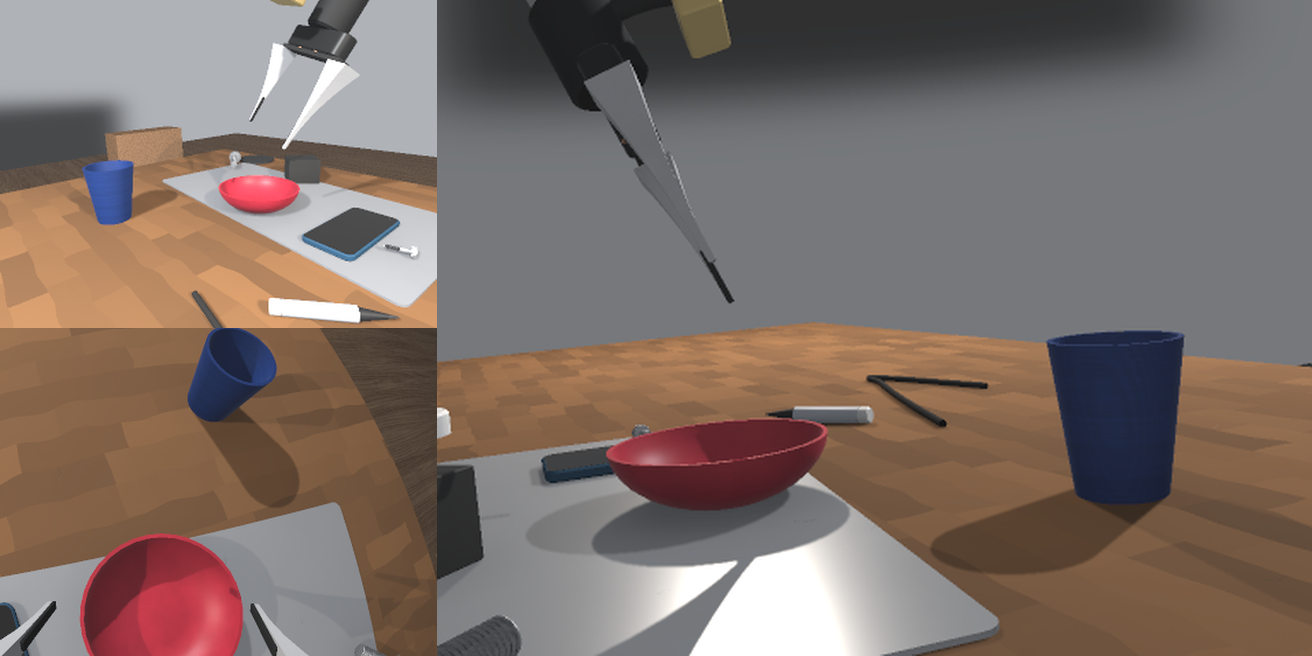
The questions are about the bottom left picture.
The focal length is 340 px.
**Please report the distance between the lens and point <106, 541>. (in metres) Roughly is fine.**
0.28

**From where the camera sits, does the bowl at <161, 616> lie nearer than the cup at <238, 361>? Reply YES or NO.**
YES

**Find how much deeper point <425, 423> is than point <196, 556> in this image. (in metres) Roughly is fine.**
1.85

